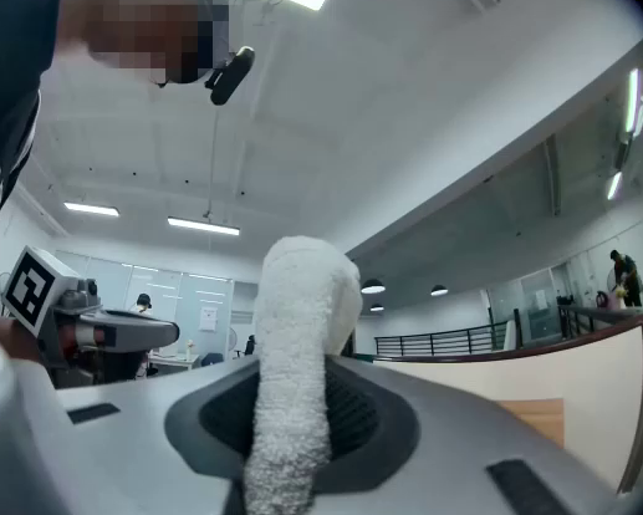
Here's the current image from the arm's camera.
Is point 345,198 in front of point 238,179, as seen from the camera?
yes
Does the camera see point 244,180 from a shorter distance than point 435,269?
yes
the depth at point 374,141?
approx. 205cm
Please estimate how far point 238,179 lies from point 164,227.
approx. 212cm
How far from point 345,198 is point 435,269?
approx. 593cm
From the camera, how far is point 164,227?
approx. 328cm
